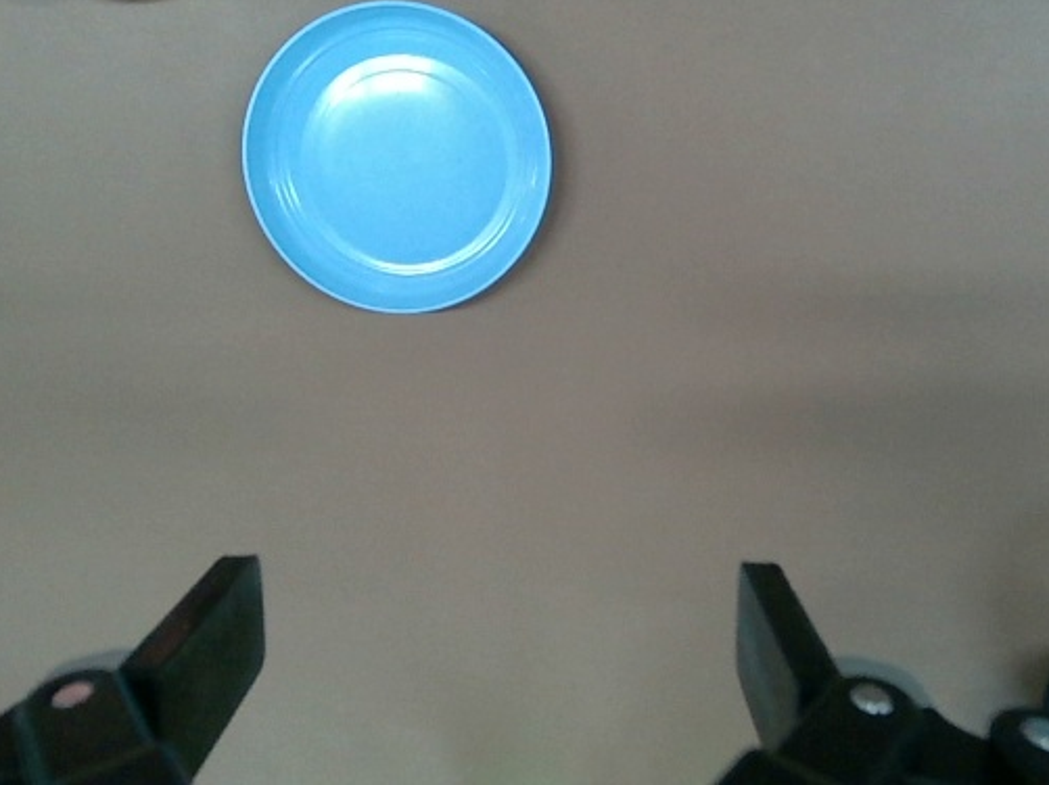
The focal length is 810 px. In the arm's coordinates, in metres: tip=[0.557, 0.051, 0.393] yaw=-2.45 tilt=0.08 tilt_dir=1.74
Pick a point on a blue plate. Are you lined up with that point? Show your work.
Blue plate: at (395, 128)
Where the gripper would land: (561, 271)
Gap right in the image ≈ -0.106 m
Gap up in the image ≈ 0.097 m
Image right, in the arm's axes = (cos(yaw), sin(yaw)) = (cos(-2.45), sin(-2.45)) = (-0.770, -0.638)
Image up, in the arm's axes = (-sin(yaw), cos(yaw)) = (0.638, -0.770)
Move = gap right × image right + gap up × image up = -0.106 × (-0.770, -0.638) + 0.097 × (0.638, -0.770) = (0.144, -0.007) m
Goal = tip + move = (0.557, 0.051) + (0.144, -0.007) = (0.701, 0.044) m
Distance to move = √(0.144² + (-0.007)²) = 0.144 m
Lined up (within 0.02 m)? 0.144 ≥ 0.02, so no
